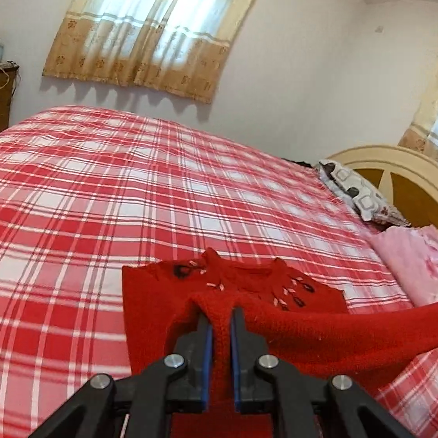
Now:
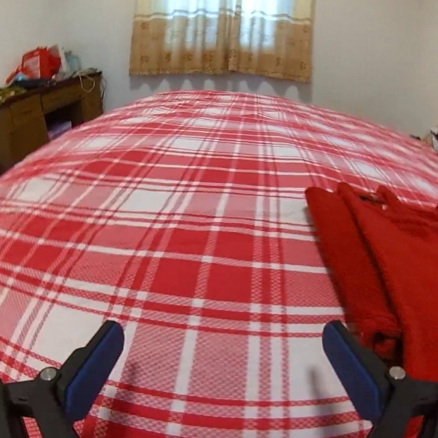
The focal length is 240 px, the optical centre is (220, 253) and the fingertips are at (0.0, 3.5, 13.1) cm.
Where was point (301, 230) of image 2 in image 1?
[116, 301]
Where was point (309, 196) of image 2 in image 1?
[124, 274]
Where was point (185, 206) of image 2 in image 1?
[34, 277]
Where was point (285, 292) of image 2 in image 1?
[91, 355]
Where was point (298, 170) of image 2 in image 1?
[132, 235]
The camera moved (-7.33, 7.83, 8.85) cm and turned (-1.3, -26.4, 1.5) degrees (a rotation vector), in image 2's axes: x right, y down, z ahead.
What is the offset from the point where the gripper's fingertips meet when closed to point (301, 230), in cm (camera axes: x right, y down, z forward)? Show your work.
In image 1: (116, 301)
Lens distortion: too large to triangulate
Depth by eye ≈ 22.3 cm
Right of the camera ≈ 7.9 cm
Down from the camera ≈ -2.3 cm
From the fingertips = (right, down, depth) - fingertips = (7.9, -2.3, 22.3) - (0.0, 3.5, 13.1) = (7.9, -5.8, 9.2) cm
Is that point where the fingertips would close? no
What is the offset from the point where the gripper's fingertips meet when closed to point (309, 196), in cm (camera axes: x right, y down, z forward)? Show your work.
In image 1: (124, 274)
Lens distortion: too large to triangulate
Depth by eye ≈ 22.9 cm
Right of the camera ≈ 9.1 cm
Down from the camera ≈ -5.9 cm
From the fingertips = (right, down, depth) - fingertips = (9.1, -5.9, 22.9) - (0.0, 3.5, 13.1) = (9.1, -9.4, 9.8) cm
Is that point where the fingertips would close? no
